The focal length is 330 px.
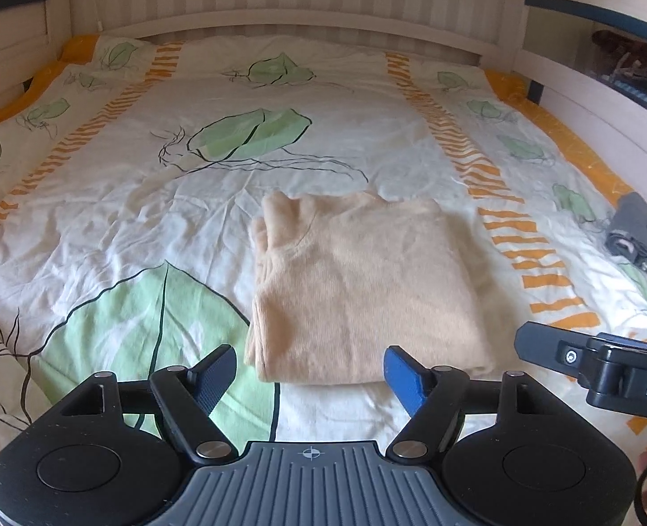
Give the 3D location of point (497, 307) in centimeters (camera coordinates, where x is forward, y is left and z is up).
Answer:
(28.8, -16.9, -4.1)

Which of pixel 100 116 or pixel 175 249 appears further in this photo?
pixel 100 116

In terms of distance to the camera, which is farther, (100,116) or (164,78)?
(164,78)

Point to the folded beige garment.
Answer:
[359,290]

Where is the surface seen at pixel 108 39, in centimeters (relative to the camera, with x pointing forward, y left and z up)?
(83.6, 79.2, 85.7)

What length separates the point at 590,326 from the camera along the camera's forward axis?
0.275 metres

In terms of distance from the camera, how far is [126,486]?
0.042 meters

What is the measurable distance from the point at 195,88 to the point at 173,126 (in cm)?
29.0

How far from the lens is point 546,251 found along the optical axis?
365mm

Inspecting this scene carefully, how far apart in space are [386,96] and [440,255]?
0.695 meters

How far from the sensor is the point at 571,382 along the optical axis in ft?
0.745

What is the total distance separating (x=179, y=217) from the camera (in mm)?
369

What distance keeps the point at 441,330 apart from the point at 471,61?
1395 millimetres

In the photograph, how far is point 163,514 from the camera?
0.123 ft

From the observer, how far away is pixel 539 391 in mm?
77

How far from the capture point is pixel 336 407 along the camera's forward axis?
0.208m

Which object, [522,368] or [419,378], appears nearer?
[419,378]

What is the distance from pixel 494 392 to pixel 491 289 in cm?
25.0
